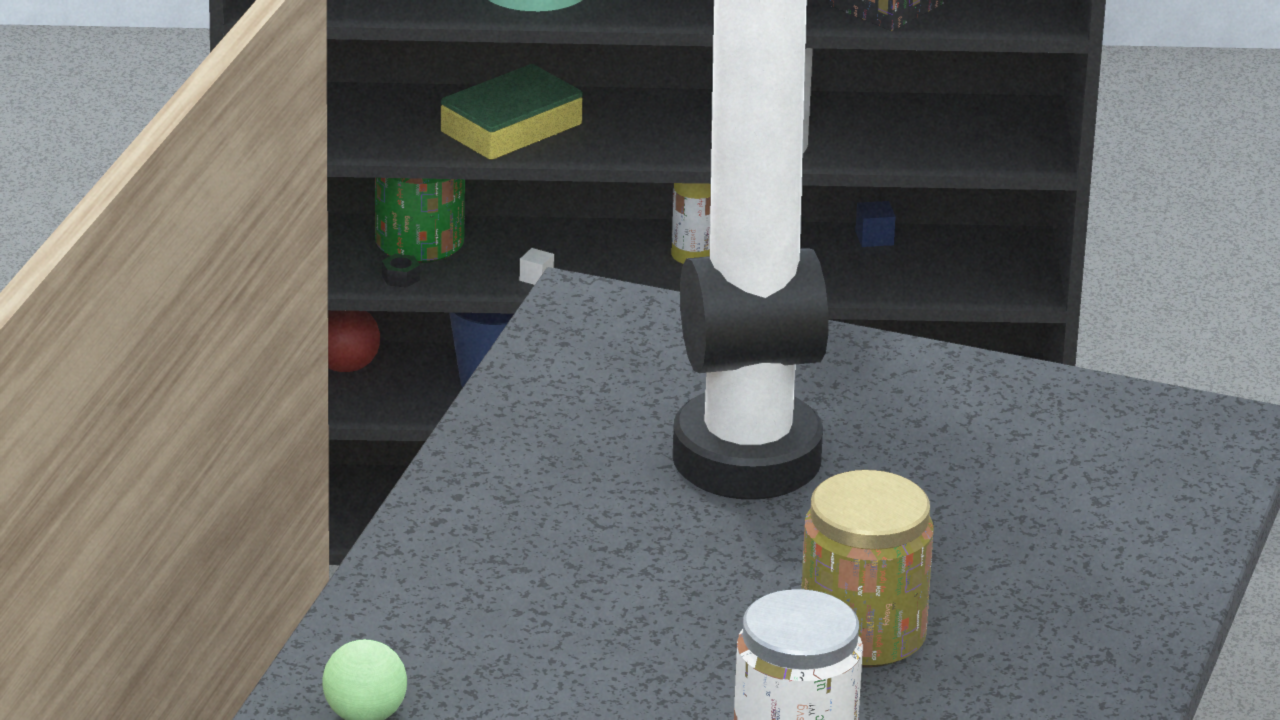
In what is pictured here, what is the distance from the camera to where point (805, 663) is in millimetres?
3323

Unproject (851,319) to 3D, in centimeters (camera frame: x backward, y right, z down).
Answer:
(-502.6, 20.8, -4.0)

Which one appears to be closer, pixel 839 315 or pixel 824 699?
pixel 824 699

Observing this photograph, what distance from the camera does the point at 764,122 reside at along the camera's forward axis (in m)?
3.57

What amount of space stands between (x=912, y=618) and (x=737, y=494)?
0.765ft

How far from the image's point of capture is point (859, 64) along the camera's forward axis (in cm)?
488.0

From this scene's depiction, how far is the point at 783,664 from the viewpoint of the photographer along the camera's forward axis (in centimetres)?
332.6

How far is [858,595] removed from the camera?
3.48 meters

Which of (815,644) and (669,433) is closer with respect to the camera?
(815,644)

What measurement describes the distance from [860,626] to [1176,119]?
2405 mm

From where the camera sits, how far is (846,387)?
3.83 meters

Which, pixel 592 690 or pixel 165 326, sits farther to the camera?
pixel 165 326

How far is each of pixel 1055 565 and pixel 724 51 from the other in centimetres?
43.7

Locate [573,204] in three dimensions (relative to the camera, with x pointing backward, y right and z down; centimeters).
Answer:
(-495.5, -6.4, -15.1)

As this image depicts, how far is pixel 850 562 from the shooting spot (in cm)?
346.4

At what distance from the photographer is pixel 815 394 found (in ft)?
12.53

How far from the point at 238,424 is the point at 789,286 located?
51.1 cm
